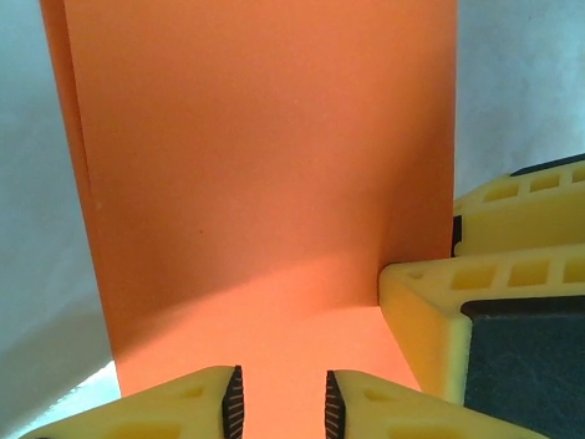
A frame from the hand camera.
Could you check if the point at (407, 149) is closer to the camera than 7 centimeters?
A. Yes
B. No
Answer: B. No
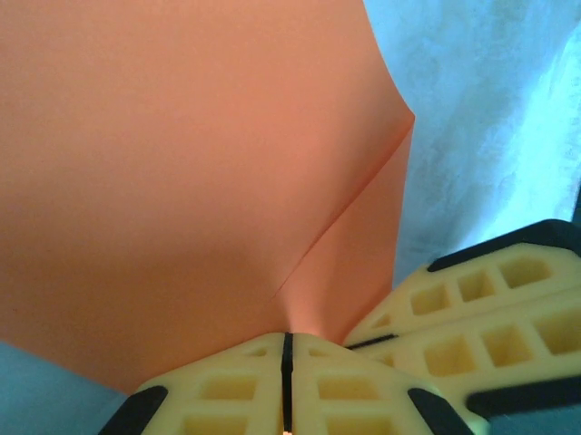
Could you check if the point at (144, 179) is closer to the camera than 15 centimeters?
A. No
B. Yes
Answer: B. Yes
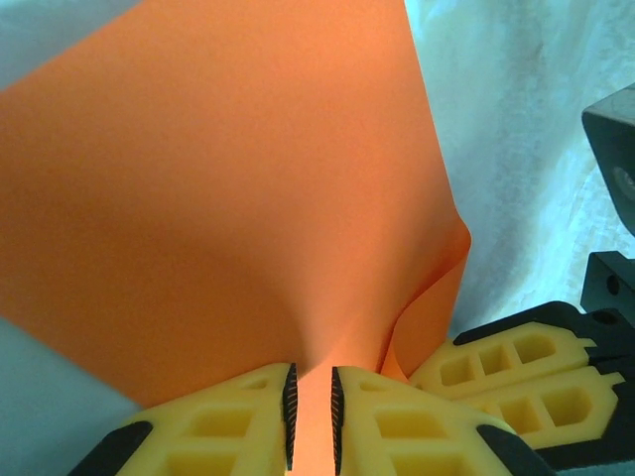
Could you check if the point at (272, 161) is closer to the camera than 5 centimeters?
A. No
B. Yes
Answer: A. No
